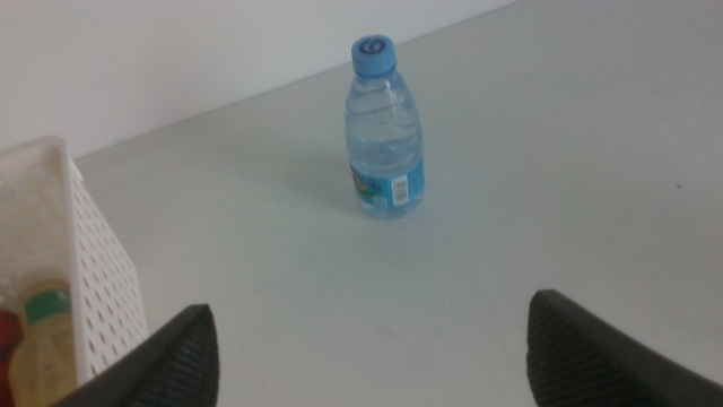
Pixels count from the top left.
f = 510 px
From where this photo was taken, how far away is the yellowish bottle near [43, 338]? Answer in a sentence. Answer: I'd say 36.3 centimetres.
Vertically, in the tool's frame, how far is it from the tool tip's line to the yellowish bottle near [43, 338]? Tell me briefly. Answer: A correction of 15.2 centimetres down.
Determine the left-right offset of the yellowish bottle near [43, 338] from the fingertips. Tell me briefly. Answer: About 23.0 centimetres left.
